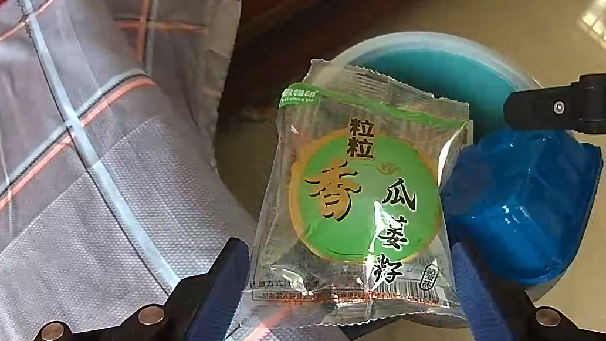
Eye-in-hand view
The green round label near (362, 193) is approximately 2 inches in width.
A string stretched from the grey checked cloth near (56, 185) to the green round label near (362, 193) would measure 6 inches.
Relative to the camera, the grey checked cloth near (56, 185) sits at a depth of 6 inches.
